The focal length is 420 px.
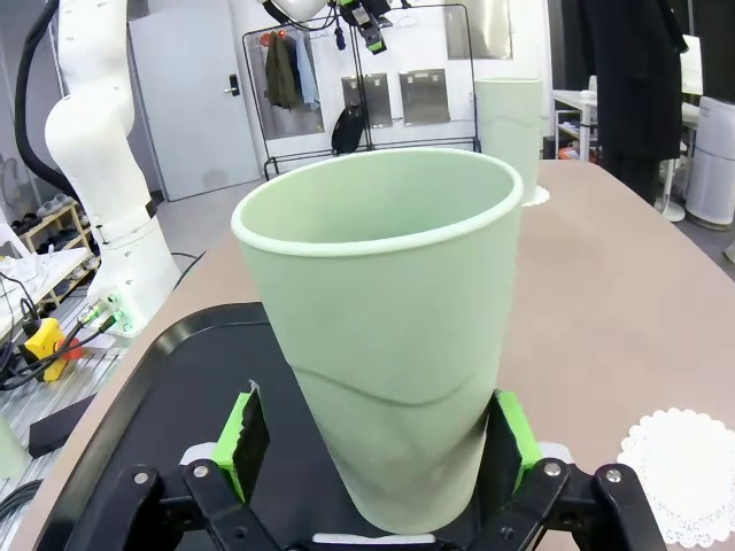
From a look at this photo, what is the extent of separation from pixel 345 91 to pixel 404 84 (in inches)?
21.48

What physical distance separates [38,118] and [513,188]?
3567 mm

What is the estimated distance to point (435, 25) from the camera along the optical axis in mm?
3168

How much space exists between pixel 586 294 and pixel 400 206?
243 mm

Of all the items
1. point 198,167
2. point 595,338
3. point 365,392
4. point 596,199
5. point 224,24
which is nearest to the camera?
point 365,392

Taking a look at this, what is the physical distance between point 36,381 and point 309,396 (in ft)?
2.280

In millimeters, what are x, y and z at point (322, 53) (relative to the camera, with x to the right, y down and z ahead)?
(-458, -2081, 3316)

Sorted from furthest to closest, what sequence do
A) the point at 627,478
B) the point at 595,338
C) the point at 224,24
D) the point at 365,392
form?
the point at 224,24, the point at 595,338, the point at 365,392, the point at 627,478

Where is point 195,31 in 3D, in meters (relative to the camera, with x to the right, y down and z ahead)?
(-1.658, -2.380, 3.143)

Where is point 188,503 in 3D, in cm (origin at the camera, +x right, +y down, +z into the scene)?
(-4.6, 5.4, 8.7)

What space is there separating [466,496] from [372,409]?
3.74 inches

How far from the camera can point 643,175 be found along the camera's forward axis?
65.67 inches

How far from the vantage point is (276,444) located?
0.232m

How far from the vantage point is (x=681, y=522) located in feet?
0.474

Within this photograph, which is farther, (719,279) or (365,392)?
(719,279)

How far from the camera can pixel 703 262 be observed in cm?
34.0

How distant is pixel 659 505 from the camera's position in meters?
0.157

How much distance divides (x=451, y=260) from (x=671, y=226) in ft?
1.574

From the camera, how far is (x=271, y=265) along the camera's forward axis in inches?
3.85

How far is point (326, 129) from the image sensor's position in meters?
3.736

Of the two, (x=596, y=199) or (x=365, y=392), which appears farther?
(x=596, y=199)

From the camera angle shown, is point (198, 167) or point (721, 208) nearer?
point (721, 208)

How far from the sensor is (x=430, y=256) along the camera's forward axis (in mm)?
88
